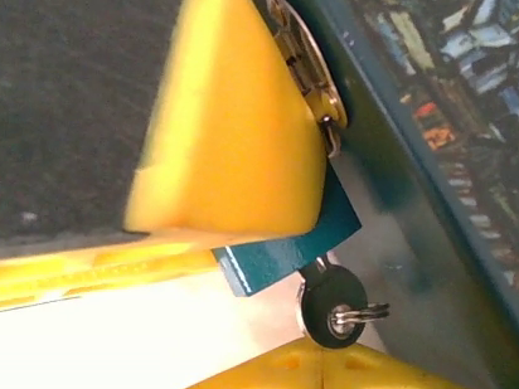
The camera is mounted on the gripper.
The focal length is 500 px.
Quick one: in the hand's frame, is the key at (333, 315) up or down from the tool line, and how far? Answer in m. Positive means up. Answer: +0.016
Quick one: in the hand's frame, is the padlock at (294, 251) up or down from the tool line, and how far? Answer in m. Count up as positive. Answer: +0.028
Quick one: in the hand's frame, is the hasp at (302, 72) up or down from the tool line, and how far? Answer in m. Use signs: + is up. Answer: +0.055
How far from the camera would you say the key at (333, 315) is? Answer in m. Answer: 0.082
How far from the camera would you say the hasp at (302, 72) is? Answer in m. Answer: 0.072
